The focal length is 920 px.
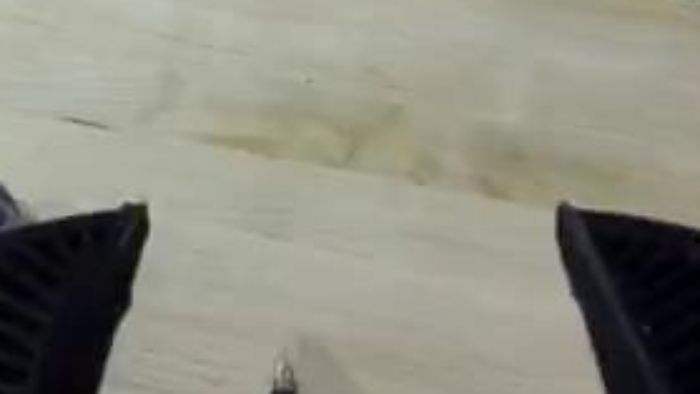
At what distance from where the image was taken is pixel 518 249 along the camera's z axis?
461 millimetres

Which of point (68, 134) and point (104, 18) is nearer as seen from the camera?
point (68, 134)

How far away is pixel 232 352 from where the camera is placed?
17.43 inches

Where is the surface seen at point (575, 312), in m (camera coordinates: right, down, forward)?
(0.108, 0.055, 0.444)

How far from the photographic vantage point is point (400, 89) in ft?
1.664

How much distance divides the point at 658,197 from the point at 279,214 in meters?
0.194

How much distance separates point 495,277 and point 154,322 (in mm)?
168

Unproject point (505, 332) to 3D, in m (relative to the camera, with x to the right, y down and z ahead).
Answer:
(0.074, 0.064, 0.441)

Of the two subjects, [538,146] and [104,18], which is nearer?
[538,146]

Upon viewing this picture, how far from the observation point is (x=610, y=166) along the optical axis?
1.573ft

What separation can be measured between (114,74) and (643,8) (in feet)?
1.007

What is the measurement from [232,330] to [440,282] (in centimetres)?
10.4

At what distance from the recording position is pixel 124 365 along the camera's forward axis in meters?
0.442

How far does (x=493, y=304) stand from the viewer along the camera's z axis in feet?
1.471

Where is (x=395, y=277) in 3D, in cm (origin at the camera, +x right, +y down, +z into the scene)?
(2.2, 3.9, 45.6)

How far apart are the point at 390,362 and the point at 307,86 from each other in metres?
0.163

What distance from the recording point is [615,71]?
0.506 meters

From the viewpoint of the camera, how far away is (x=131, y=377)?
0.440 meters

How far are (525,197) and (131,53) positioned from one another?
0.780 feet

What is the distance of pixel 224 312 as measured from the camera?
1.483 ft
